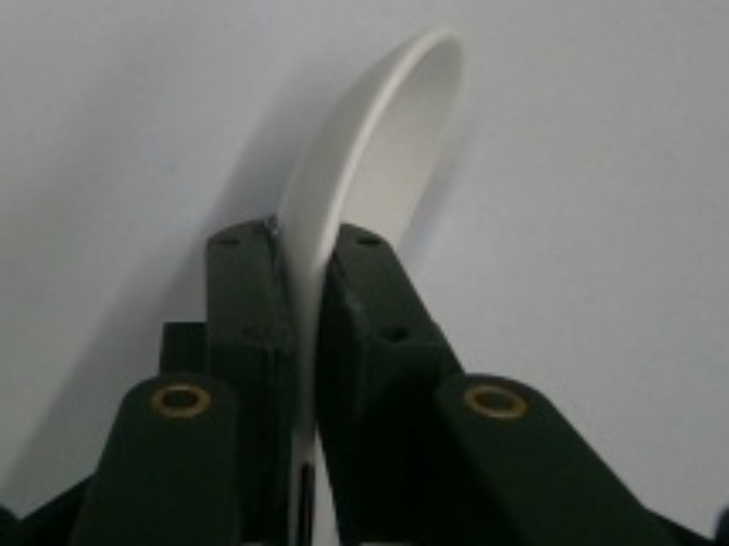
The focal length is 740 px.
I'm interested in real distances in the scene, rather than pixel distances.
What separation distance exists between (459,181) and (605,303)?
0.033m

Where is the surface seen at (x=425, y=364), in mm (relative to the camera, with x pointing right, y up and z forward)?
(6, -9, 77)

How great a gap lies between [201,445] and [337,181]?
4.8cm

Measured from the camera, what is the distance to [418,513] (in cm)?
7.8

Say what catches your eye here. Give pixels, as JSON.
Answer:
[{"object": "spoon", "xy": [374, 144]}]

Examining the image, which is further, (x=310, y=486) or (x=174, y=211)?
(x=174, y=211)

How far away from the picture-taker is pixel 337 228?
99 mm

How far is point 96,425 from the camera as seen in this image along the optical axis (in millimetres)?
112

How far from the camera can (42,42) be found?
129mm

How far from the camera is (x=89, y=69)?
0.130 metres

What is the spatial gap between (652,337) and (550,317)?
0.061 feet

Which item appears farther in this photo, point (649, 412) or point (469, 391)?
point (649, 412)

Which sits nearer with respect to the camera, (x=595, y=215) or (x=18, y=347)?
(x=18, y=347)

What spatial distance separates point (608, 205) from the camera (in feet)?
0.484

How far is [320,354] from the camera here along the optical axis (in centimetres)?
9.0

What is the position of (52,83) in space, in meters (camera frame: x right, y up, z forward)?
(-0.058, 0.035, 0.127)

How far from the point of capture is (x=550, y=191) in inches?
5.73

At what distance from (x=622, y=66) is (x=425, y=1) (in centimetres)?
4.2
